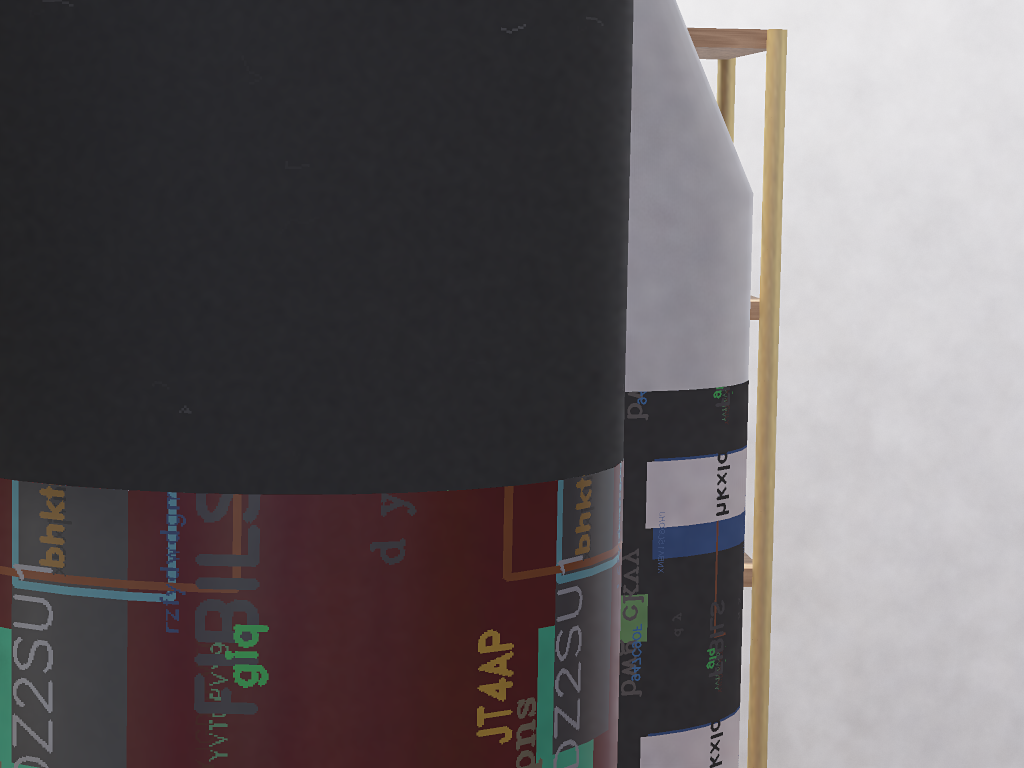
1. Is distance camera to the spot at pixel (231, 215) smaller than 10 centimeters? Write 1 for yes and 0 for no.
0
2. how far is the spot at pixel (869, 710) from the spot at pixel (352, 671) in real life
I need it in centimeters. Digits only.
232.0
3. How far is the spot at pixel (869, 710) from me, looking through this camera in centimeters? Digits only.
256.6
4. What's the distance from my viewpoint to the spot at pixel (643, 64) in centimeters? Digits only.
48.8
5. what is distance of the spot at pixel (604, 423) to the camera
I need it in centimeters. Digits only.
31.7
6. In the actual world, the spot at pixel (231, 215) is how far from the spot at pixel (604, 423) in centimeters? Digits only.
5.6
7. If I'm looking through this camera, how far away is the spot at pixel (624, 760) in centimeters? Digits only.
48.7
8. Find the depth of the spot at pixel (618, 354). I need it in centimeters. Digits only.
32.1
